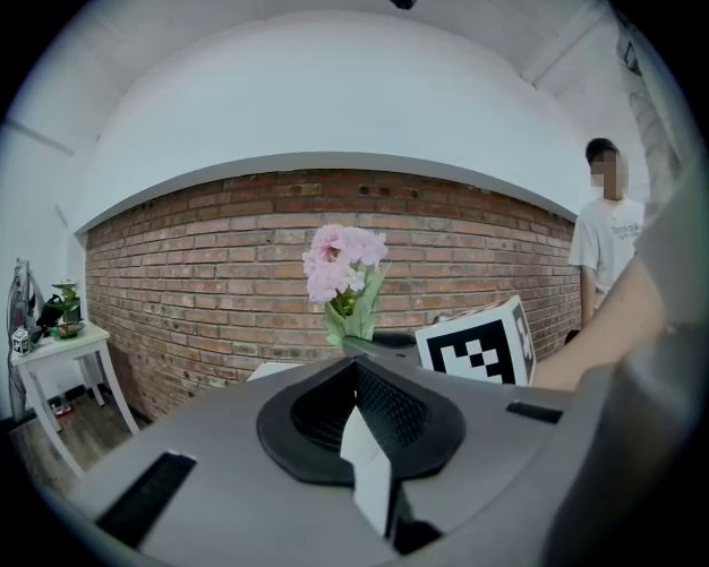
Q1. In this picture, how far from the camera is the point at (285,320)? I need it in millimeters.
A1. 566 millimeters

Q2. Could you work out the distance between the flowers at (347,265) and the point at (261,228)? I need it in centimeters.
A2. 51.2 centimeters

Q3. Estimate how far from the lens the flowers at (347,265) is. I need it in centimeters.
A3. 19.3 centimeters

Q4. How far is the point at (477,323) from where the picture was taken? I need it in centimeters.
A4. 8.9 centimeters

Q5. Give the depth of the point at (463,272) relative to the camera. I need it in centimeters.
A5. 60.5 centimeters

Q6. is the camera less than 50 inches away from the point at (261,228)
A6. yes

